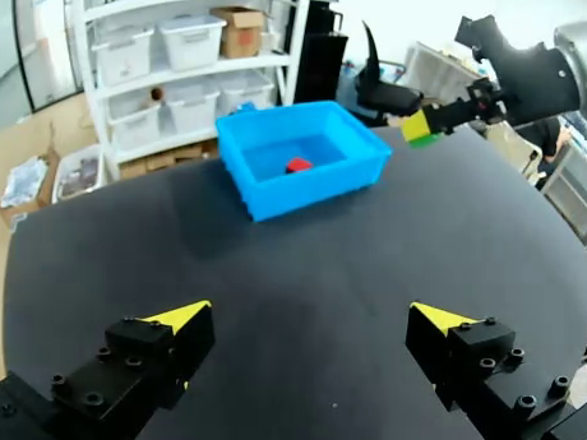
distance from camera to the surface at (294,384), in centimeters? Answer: 23.3 cm
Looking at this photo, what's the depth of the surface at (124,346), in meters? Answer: 0.067 m
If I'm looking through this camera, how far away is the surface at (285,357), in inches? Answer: 9.9 in
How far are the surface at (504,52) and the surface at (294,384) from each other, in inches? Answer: 14.3 in
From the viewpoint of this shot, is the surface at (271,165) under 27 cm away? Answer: no
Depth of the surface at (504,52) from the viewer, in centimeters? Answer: 13.9 cm
